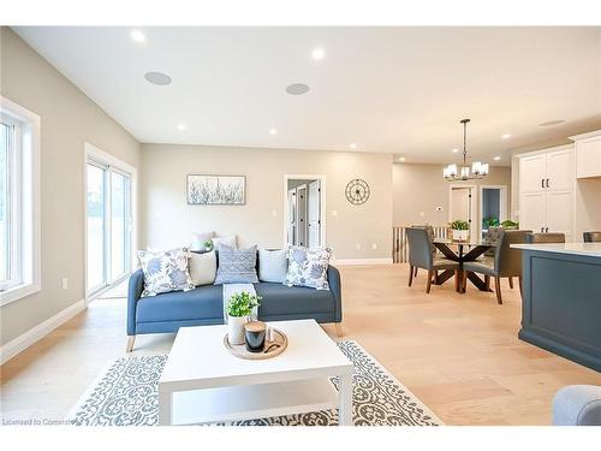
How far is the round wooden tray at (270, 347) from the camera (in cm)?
161.9
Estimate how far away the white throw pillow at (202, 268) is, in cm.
295.7
